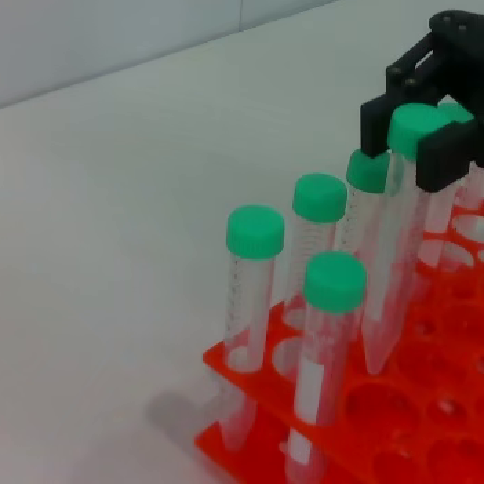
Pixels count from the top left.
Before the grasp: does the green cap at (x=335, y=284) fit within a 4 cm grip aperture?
yes

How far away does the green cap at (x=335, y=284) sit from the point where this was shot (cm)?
~27.8 cm

